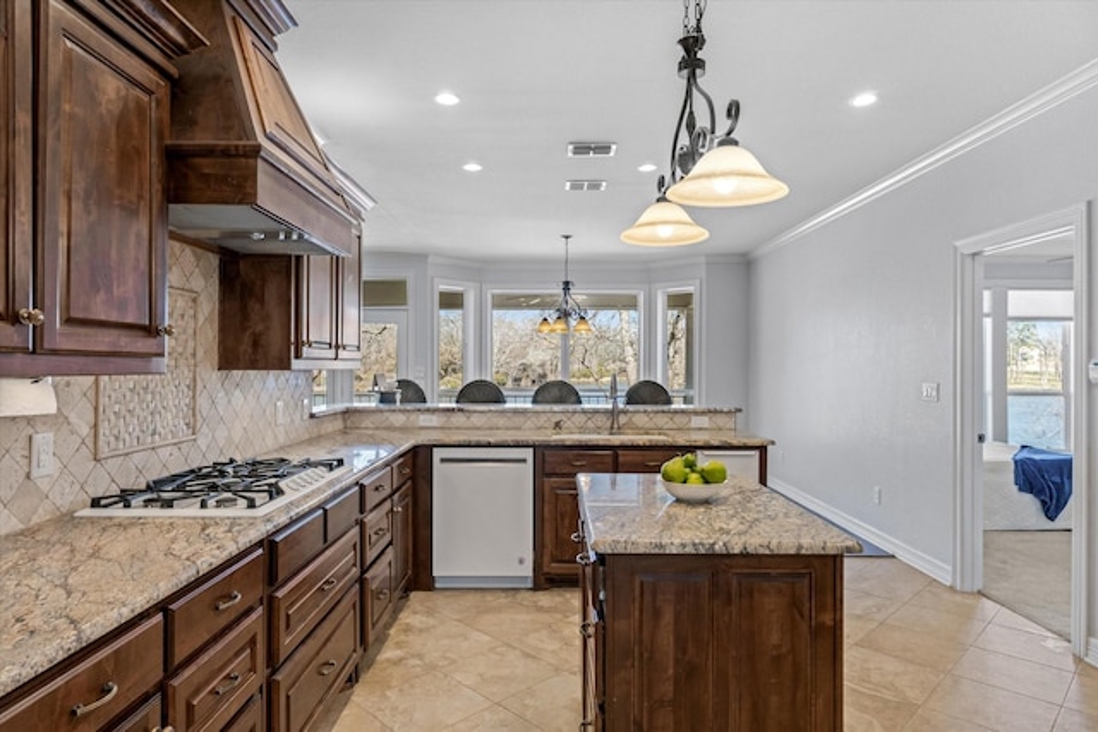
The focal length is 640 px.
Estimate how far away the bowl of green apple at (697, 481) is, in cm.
207.6
